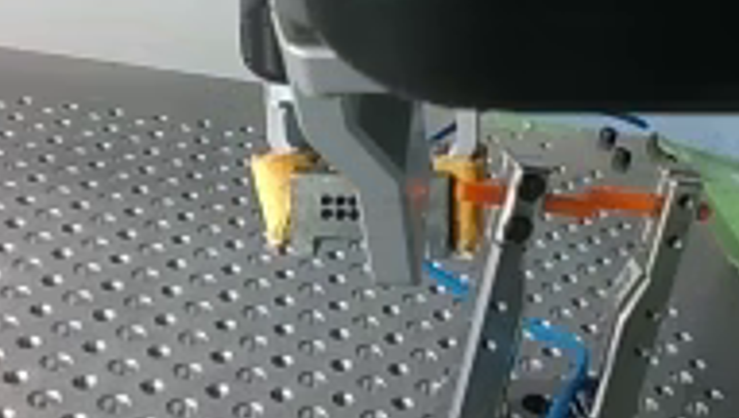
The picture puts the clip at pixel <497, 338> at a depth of 18.0 cm.
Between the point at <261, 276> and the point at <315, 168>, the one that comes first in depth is the point at <315, 168>.
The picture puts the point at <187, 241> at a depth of 47.9 cm.
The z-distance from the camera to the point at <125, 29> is 108.5 cm.
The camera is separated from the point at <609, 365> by 18.7 cm.
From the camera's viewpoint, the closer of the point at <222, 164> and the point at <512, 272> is the point at <512, 272>.
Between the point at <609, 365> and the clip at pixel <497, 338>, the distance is 2.1 cm.
